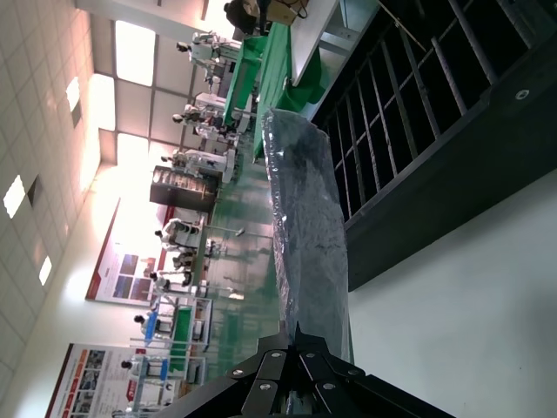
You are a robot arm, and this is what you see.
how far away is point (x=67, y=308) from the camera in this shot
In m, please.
7.38

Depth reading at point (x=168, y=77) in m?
7.78

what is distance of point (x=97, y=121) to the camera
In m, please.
8.50

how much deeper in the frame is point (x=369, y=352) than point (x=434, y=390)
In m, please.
0.16

